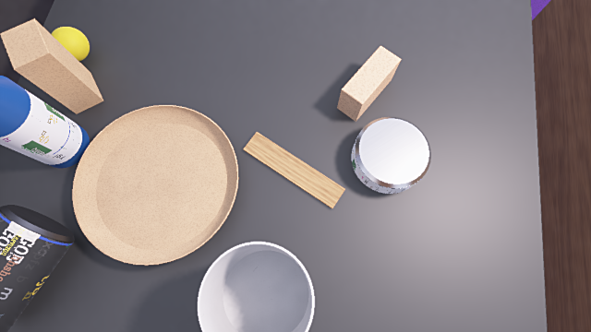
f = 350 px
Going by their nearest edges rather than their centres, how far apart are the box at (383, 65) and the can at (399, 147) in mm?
18
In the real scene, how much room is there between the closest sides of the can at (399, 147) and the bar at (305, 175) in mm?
20
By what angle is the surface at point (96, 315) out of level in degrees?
0
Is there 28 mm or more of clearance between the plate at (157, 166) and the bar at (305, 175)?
no
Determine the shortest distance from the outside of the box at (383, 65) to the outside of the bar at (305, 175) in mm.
81
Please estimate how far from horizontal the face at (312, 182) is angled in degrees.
0
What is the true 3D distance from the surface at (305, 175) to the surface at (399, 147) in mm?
111
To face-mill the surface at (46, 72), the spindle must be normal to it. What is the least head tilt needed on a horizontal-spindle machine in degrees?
0
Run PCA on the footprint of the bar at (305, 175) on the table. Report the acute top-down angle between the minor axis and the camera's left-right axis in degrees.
54
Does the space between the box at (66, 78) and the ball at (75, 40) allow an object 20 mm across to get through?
no
